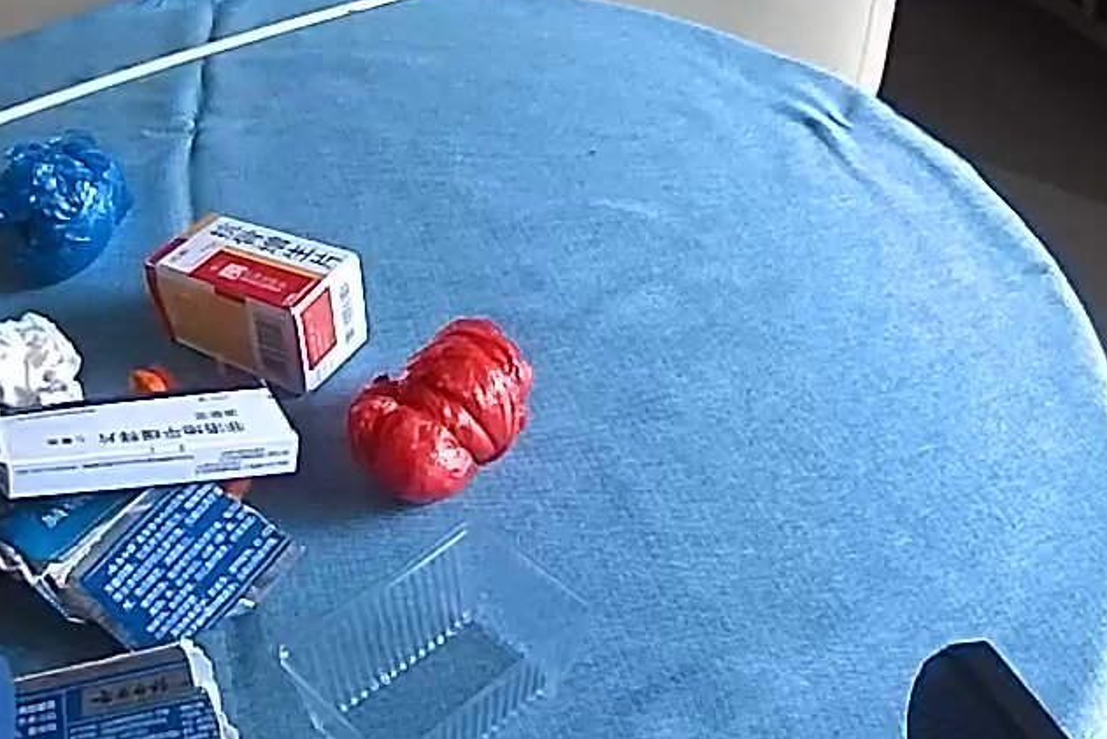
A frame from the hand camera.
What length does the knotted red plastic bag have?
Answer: 0.072 m
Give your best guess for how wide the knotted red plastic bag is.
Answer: 0.045 m
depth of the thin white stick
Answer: 0.787 m
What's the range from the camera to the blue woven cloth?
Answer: 0.414 m
